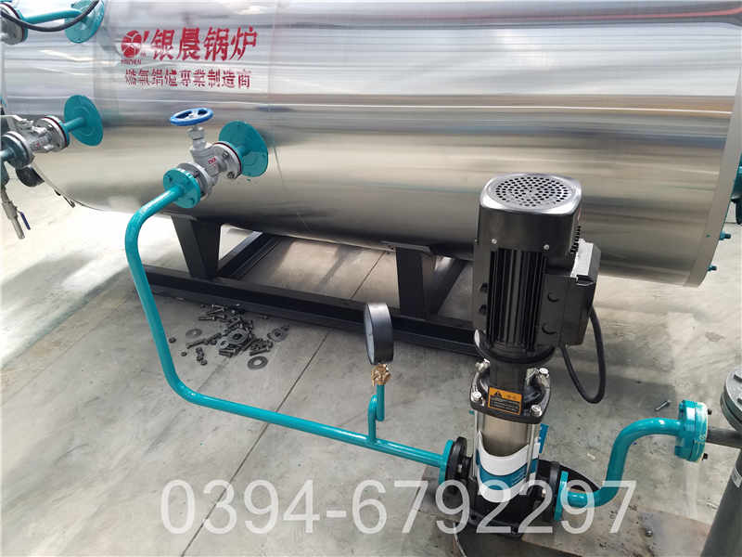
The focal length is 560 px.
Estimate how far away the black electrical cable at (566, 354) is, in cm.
106.2
